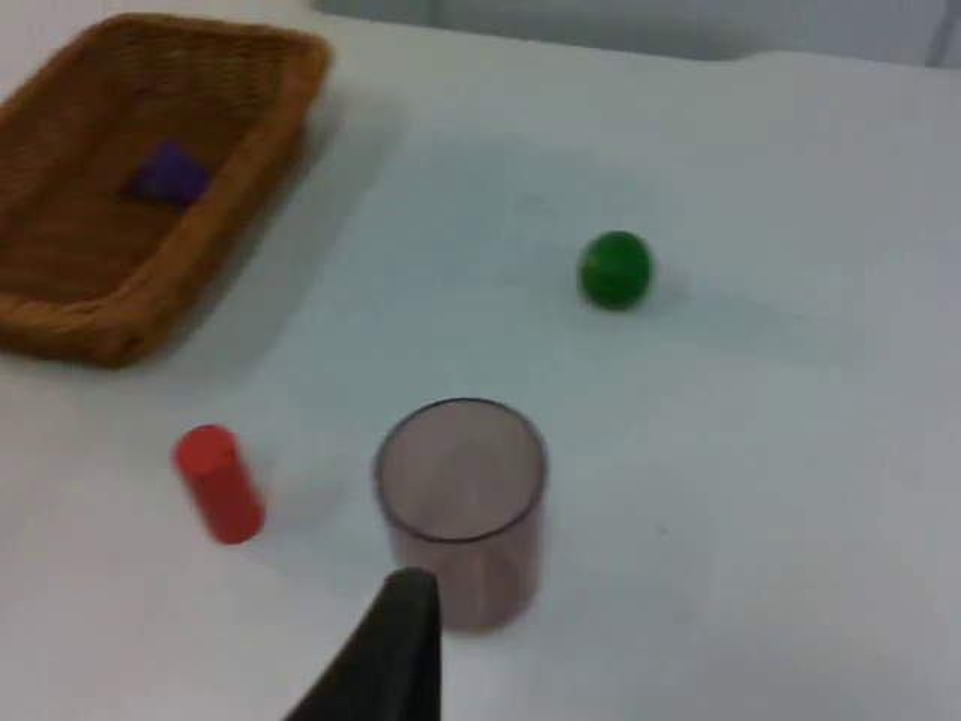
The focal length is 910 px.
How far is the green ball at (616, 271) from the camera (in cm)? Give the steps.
Physical size ~ 4.4 cm
Opposite edges: (616, 232), (616, 308)
Size in pixels = 308 - 232 = 76 px
Depth = focal length * physical size / size in pixels = 910 * 4.4 / 76 = 52.7 cm
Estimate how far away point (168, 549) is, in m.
0.46
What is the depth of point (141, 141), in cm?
68.1
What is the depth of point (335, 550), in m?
0.45
